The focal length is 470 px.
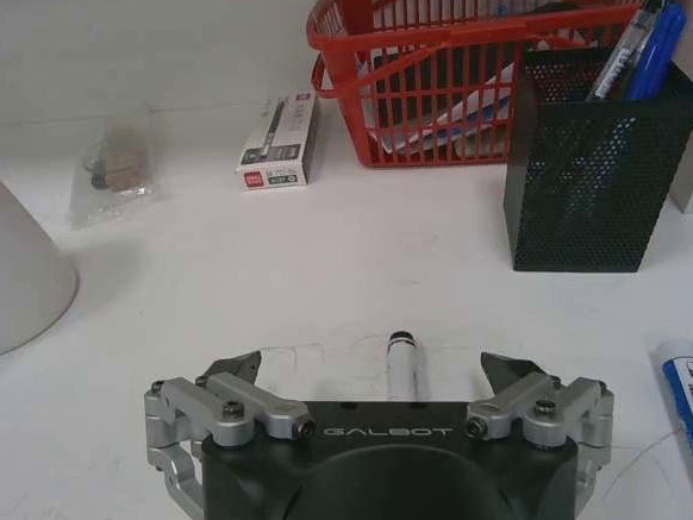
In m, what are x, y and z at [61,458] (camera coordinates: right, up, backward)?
(-0.146, -0.102, -0.239)

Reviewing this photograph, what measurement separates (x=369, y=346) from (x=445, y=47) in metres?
0.20

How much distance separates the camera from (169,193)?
417 mm

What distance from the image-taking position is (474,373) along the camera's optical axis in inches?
9.51

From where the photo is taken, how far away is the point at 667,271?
10.70 inches

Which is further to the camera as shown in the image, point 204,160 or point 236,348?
point 204,160

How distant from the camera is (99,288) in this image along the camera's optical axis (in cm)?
33.3

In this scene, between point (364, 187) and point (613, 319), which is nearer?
point (613, 319)

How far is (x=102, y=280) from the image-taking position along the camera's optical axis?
1.113 feet

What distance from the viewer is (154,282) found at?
33.0cm

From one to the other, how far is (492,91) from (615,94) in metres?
0.09

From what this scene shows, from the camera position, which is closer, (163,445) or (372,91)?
(163,445)

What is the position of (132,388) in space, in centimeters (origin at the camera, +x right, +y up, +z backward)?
(-12.2, -7.3, -26.5)

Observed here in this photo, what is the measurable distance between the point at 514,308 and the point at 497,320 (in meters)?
0.01

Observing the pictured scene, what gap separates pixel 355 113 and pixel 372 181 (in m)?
0.06

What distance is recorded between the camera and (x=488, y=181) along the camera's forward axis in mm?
363

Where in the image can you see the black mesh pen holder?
(595, 162)

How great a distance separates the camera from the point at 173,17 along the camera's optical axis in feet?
1.60
